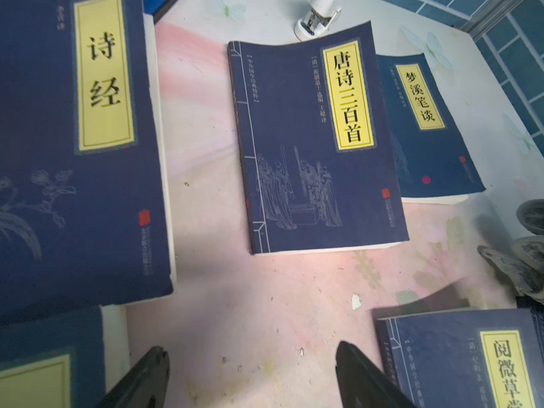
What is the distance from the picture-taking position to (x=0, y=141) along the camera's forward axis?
4.12 inches

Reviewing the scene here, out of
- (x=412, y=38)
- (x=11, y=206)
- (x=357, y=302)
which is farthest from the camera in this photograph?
(x=412, y=38)

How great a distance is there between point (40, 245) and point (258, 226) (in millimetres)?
115

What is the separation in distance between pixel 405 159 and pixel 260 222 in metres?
0.177

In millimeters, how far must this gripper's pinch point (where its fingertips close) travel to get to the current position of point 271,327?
54

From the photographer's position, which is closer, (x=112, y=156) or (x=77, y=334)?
(x=77, y=334)

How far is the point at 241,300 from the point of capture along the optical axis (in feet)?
0.460

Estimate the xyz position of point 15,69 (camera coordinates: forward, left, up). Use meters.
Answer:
(0.117, 0.140, 0.069)

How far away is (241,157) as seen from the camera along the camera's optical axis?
6.88 inches

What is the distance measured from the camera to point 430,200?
0.252 m

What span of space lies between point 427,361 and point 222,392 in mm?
152

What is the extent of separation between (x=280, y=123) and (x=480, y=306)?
0.838ft

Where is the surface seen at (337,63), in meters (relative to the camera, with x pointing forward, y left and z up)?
(0.213, -0.055, 0.114)

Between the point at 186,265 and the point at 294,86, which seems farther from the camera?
the point at 294,86

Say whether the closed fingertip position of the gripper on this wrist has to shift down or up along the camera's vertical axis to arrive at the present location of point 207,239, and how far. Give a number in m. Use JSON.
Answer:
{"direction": "up", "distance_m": 0.034}

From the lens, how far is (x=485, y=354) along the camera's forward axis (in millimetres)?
187

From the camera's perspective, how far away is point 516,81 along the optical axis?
0.527 meters

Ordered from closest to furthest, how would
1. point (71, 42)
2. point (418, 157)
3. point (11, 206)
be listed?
point (11, 206) < point (71, 42) < point (418, 157)

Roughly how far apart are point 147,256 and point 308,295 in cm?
10.9

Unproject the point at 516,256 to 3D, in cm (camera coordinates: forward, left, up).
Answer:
(29.0, -28.3, -5.8)

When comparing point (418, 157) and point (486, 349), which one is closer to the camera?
point (486, 349)

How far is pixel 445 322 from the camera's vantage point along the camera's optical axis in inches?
7.37

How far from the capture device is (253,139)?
0.178 metres

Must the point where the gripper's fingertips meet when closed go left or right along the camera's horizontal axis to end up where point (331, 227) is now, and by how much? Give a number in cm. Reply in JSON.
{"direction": "right", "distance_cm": 5.2}

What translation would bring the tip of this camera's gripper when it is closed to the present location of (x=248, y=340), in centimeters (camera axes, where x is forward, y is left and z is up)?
(4.2, 0.6, -2.2)

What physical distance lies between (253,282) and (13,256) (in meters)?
0.121

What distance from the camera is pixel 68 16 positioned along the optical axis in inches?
5.13
